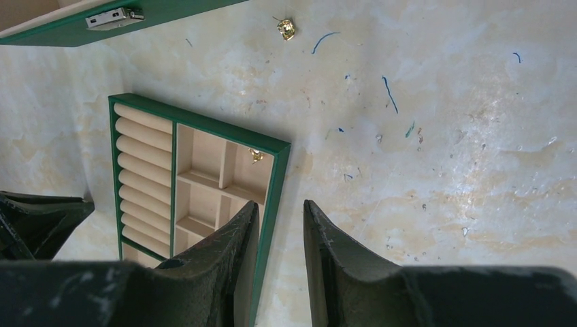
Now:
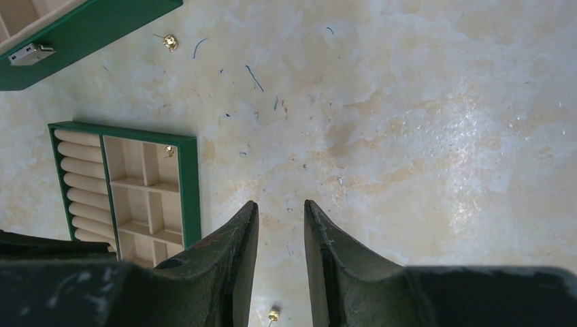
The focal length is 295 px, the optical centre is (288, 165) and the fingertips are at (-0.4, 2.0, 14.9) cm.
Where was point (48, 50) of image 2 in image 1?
[137, 18]
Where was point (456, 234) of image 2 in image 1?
out of view
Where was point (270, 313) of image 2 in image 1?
out of view
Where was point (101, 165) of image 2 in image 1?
[166, 154]
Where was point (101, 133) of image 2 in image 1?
[174, 119]
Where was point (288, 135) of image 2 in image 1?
[414, 168]
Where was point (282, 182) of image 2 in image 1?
[389, 217]
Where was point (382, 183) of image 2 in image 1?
[519, 245]
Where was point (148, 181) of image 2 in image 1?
[223, 183]
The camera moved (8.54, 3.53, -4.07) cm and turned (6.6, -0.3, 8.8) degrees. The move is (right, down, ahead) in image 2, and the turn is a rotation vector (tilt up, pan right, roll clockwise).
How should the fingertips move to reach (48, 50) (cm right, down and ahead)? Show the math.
In image 1: (137, 18)
Lens distortion: small
With the camera's turn undone = (137, 18) rotated by (-6.6, 0.3, -8.8) degrees = (128, 82)
Disparity in x = 128 - 48 = 80 px
Pixels from centre = 128 - 288 = -160 px
Depth = (focal length · move right - pixels from centre · move ahead) / disparity = (295 · 8.54 - (-160) · (-4.07)) / 80 = (2519.3 - 651.2) / 80 = 1868.1 / 80 = 23.4 cm
Right of the camera ≈ -19.3 cm
Down from the camera ≈ -9.2 cm
From the fingertips = (right, down, depth) - fingertips = (-19.3, -9.2, 23.4) - (-0.4, 2.0, 14.9) = (-18.9, -11.2, 8.5) cm
Would closing now pinch that exact spot? no
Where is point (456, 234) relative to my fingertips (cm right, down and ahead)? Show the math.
In image 1: out of view, so can't triangulate
Depth by eye ≈ 21.1 cm
Right of the camera = (x - centre x) · depth / focal length = (456 - 288) · 21.1 / 295 = 12.0 cm
Down from the camera = (y - centre y) · depth / focal length = (234 - 165) · 21.1 / 295 = 4.9 cm
From the fingertips = (right, down, depth) - fingertips = (12.0, 4.9, 21.1) - (-0.4, 2.0, 14.9) = (12.4, 2.9, 6.2) cm
Would closing now pinch that exact spot? no
